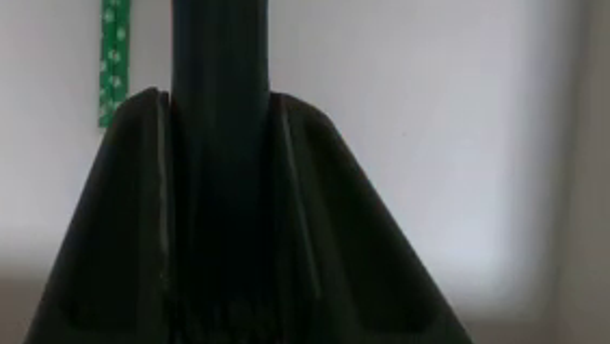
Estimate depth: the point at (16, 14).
about 12.2 inches

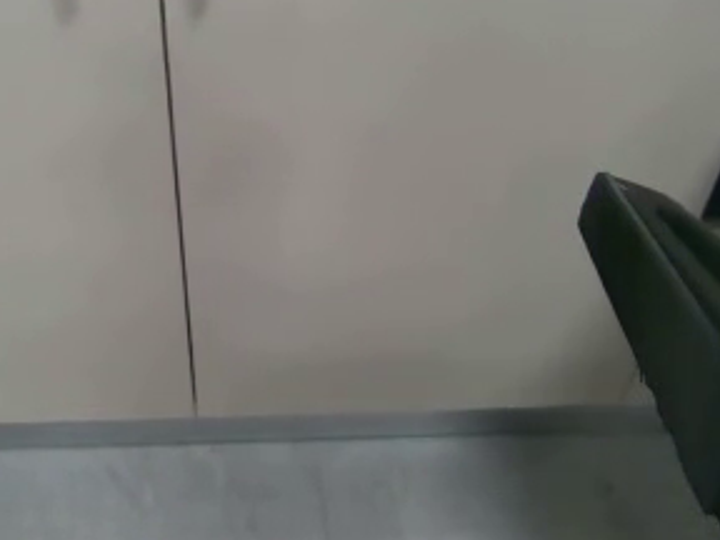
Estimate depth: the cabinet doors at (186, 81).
about 21.0 inches

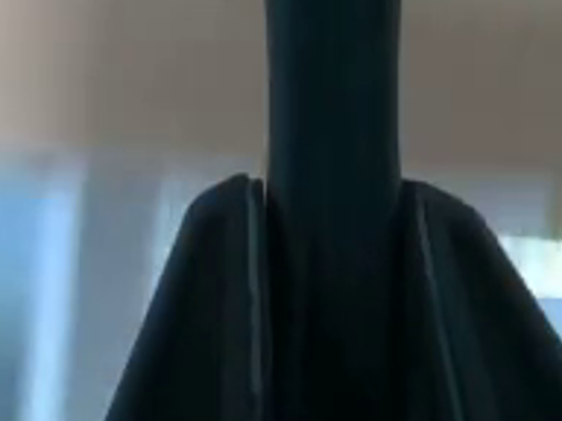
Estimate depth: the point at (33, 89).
about 7.8 inches

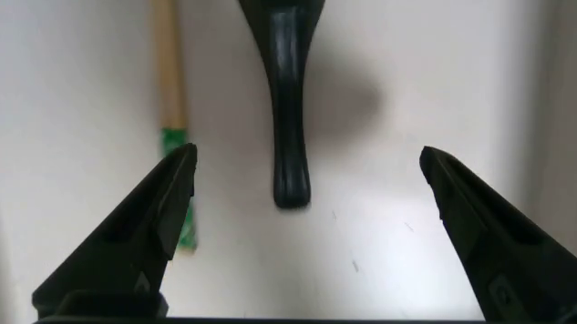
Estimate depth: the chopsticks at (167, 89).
about 6.8 inches

